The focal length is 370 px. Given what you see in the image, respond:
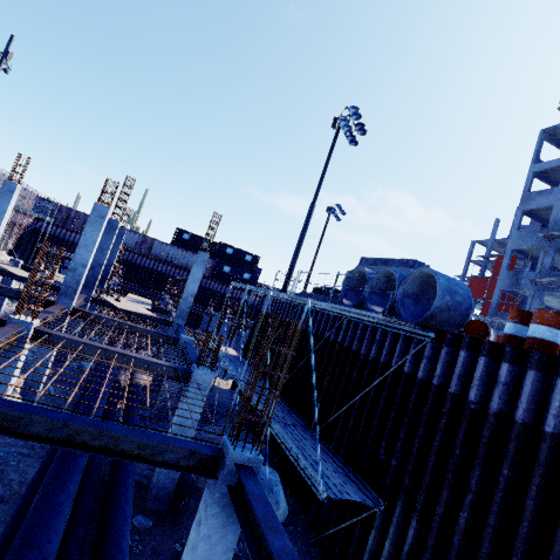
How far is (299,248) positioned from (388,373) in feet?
41.6

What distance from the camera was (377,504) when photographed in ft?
28.2

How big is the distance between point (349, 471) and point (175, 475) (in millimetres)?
4876

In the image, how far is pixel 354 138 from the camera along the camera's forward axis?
2285 centimetres

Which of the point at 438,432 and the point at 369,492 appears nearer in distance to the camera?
the point at 438,432

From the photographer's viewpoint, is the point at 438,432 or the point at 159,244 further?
the point at 159,244

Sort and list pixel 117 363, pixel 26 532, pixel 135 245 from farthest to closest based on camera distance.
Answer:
pixel 135 245 > pixel 117 363 > pixel 26 532

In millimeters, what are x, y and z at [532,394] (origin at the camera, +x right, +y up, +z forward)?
(4283, -1934, 6767)

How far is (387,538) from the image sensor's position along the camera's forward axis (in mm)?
8488

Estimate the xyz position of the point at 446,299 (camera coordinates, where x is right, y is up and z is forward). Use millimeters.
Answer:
(4390, -489, 10272)

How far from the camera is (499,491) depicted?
22.0 feet

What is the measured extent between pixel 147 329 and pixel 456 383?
37.8 feet

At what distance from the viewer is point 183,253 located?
153 ft

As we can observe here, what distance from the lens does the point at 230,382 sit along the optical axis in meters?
23.2

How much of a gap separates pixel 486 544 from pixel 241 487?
13.9 ft

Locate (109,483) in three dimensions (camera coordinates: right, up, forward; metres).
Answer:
(-4.23, -4.99, 9.21)

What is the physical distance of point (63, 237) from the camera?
3985 cm

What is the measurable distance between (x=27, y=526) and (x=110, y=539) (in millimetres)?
1793

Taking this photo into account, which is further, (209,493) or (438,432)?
(438,432)

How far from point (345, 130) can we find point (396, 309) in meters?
14.3

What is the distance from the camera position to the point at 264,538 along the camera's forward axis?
4.84 m

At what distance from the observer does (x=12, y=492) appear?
9.16 metres

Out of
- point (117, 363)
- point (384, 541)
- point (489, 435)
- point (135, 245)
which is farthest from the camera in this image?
point (135, 245)
